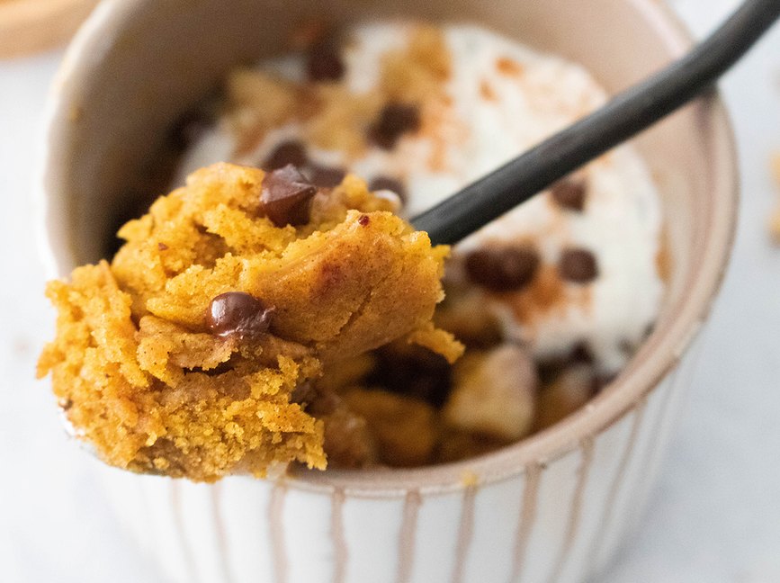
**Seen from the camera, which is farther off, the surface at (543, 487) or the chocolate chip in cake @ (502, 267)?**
The chocolate chip in cake @ (502, 267)

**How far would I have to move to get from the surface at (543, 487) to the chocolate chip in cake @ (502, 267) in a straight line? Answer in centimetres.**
4.6 centimeters

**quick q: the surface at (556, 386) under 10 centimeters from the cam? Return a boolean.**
False

